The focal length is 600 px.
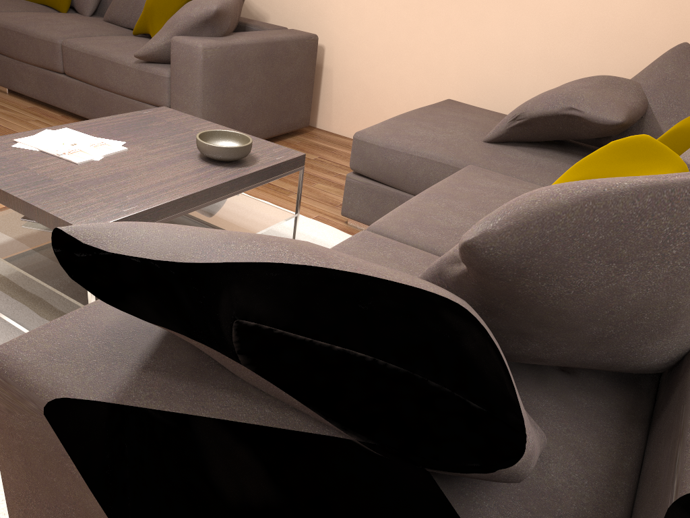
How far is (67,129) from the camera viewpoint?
243cm

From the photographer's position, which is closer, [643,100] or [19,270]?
[19,270]

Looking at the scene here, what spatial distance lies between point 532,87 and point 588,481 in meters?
3.33

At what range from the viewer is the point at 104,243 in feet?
2.88

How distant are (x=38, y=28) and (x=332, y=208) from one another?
260 centimetres

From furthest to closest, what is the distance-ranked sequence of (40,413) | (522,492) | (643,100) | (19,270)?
1. (643,100)
2. (19,270)
3. (522,492)
4. (40,413)

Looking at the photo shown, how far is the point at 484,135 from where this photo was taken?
124 inches

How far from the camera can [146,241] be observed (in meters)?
0.91

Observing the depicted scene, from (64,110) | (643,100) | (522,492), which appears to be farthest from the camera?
(64,110)

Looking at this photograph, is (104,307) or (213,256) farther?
(104,307)

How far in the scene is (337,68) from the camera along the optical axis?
4.67 meters

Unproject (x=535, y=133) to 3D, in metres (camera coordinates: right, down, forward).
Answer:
(0.95, -0.62, 2.99)

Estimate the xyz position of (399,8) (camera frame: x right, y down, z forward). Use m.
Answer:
(0.39, -1.78, 4.25)

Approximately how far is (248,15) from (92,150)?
312cm

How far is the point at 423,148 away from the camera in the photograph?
9.66ft

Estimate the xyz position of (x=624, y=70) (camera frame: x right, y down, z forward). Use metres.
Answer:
(1.71, -1.15, 3.65)

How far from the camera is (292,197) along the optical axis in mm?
3580

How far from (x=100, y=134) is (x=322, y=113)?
8.71ft

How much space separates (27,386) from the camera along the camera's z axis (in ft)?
2.91

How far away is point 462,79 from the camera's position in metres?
4.19

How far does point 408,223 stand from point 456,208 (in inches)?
9.7

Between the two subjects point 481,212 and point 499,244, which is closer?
point 499,244

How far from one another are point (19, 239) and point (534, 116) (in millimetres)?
2272
